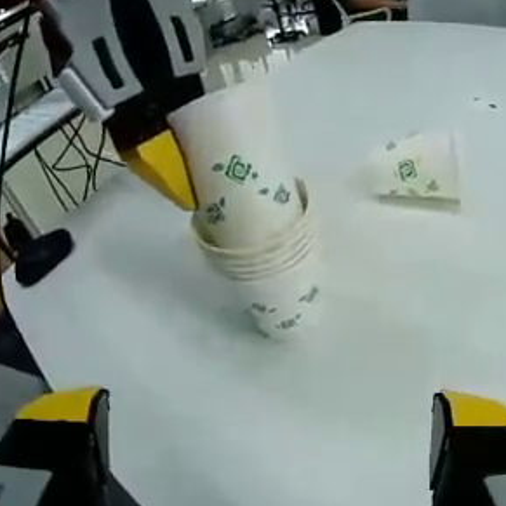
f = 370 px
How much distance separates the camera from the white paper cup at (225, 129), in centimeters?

17.4 cm.

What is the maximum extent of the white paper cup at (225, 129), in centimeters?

8.2 cm or so.

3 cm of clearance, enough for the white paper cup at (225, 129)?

No

